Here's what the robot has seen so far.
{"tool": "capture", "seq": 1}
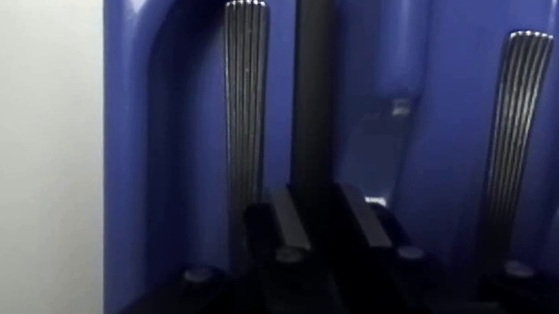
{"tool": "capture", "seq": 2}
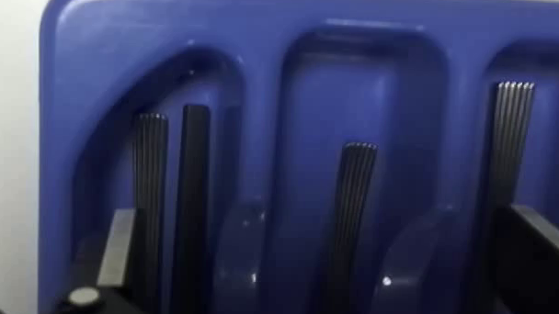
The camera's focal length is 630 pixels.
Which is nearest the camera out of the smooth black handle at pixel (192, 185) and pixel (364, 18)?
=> Closer: pixel (364, 18)
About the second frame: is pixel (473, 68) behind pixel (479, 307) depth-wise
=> no
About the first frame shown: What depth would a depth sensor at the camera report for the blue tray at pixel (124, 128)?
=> That's 15.7 cm.
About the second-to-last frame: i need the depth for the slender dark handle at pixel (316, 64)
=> Looks like 16.0 cm.
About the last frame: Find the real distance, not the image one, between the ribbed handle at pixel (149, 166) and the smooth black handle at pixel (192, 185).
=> Close to 1.9 cm.
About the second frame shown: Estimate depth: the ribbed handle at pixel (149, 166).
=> It's about 24.5 cm away.
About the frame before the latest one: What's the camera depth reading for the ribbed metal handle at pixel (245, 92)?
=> Depth: 19.4 cm.
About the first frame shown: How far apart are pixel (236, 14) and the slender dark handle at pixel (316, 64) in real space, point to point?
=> My estimate is 4.2 cm.
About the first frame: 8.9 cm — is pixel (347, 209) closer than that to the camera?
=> no
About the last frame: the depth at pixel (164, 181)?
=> 24.8 cm.
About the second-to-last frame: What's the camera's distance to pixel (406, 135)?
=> I'd estimate 18.0 cm.
